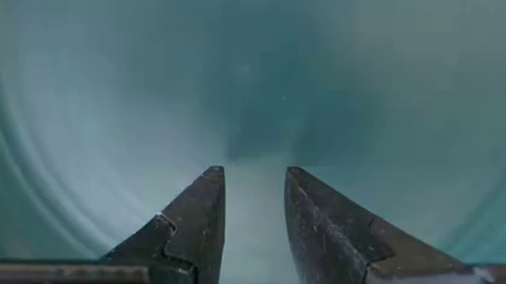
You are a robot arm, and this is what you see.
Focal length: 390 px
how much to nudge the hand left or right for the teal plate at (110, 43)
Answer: 4.3cm to the left.
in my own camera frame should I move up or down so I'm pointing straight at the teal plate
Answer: Up.
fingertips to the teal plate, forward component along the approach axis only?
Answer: 1.6cm.
